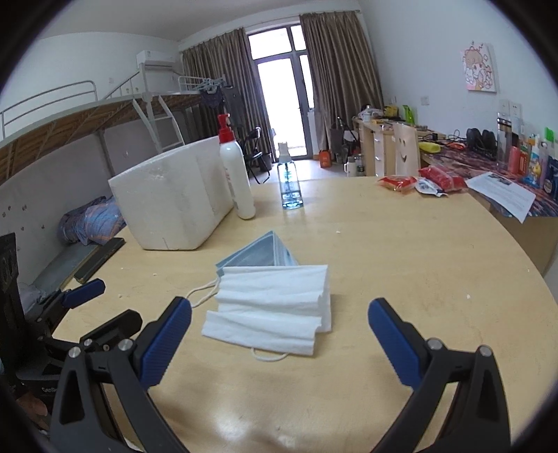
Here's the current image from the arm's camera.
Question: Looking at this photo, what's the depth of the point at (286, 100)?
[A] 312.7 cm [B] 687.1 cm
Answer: A

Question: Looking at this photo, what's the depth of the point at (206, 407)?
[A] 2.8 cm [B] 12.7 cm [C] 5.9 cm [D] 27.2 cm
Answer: B

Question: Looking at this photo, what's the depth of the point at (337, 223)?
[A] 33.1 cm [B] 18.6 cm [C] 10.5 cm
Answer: A

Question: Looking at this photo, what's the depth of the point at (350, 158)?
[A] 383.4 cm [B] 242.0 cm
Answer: B

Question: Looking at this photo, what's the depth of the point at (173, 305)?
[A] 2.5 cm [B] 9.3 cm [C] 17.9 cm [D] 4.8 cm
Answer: B

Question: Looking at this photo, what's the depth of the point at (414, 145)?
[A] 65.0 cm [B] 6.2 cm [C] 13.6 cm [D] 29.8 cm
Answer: A

